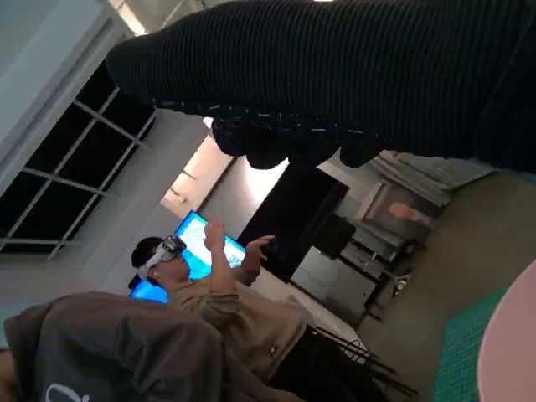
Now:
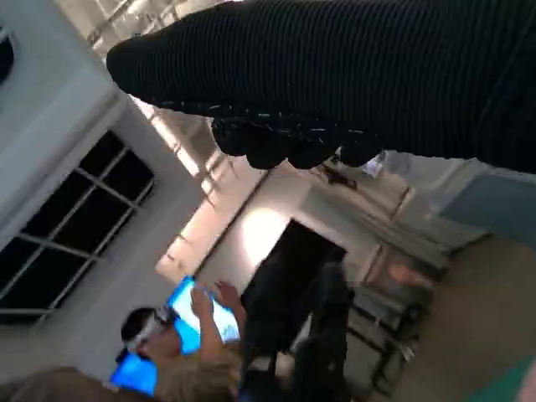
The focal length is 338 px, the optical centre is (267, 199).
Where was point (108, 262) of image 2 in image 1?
[114, 197]
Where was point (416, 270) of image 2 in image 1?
[416, 207]
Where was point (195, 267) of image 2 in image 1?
[199, 202]
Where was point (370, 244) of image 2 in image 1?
[373, 181]
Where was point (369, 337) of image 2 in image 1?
[366, 268]
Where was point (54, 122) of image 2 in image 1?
[45, 51]
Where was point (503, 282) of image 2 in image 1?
[500, 219]
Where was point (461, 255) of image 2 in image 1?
[462, 193]
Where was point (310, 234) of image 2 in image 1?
[313, 171]
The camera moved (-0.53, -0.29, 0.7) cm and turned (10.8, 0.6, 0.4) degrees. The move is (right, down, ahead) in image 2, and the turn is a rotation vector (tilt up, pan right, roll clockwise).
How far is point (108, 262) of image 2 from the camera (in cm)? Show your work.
In image 1: (114, 197)
Lens distortion: small
Without the rotation = (114, 197) rotated by (-10.8, -0.6, -0.4) degrees = (107, 263)
Shift in x = 107 - 108 = -1 px, too small to triangulate
Depth by eye ~ 327.6 cm
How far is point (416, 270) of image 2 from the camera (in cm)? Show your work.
In image 1: (416, 207)
Lens distortion: small
Without the rotation = (416, 207) rotated by (-10.8, -0.6, -0.4) degrees = (415, 271)
Shift in x = 415 - 416 = -1 px, too small to triangulate
Depth by eye ~ 335.7 cm
